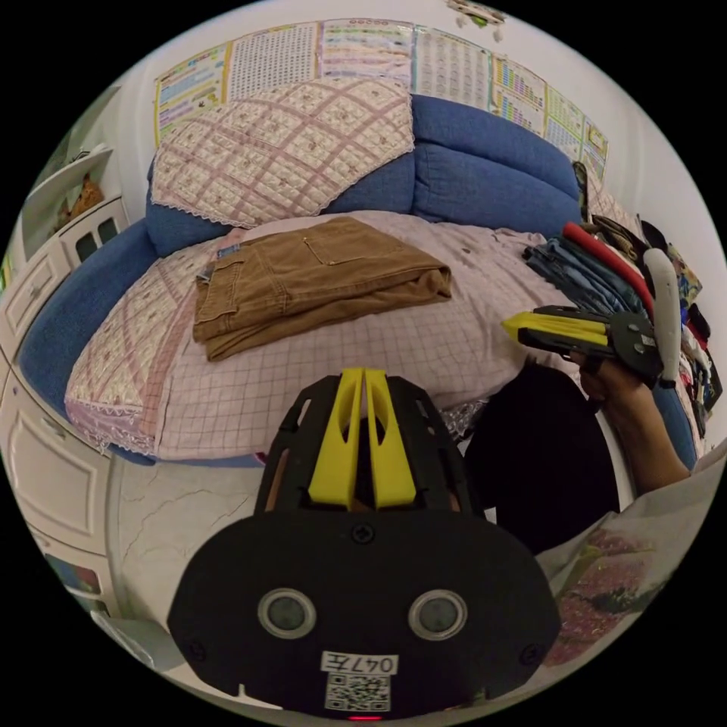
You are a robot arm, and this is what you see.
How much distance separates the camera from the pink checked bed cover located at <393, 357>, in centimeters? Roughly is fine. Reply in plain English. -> Along the camera's viewing axis, the pink checked bed cover located at <393, 357> is 38 cm out.
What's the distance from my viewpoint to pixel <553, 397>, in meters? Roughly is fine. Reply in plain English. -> The estimated depth of pixel <553, 397> from the camera is 0.31 m.
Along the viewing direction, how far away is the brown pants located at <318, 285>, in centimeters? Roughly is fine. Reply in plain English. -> The z-distance from the camera to the brown pants located at <318, 285> is 46 cm.
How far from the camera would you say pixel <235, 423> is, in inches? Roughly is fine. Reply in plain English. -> From where the picture was taken, pixel <235, 423> is about 12 in away.
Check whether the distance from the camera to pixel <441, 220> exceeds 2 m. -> no
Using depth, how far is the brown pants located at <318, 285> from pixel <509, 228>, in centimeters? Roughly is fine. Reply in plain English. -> Straight-line distance, the brown pants located at <318, 285> to pixel <509, 228>: 127 cm.
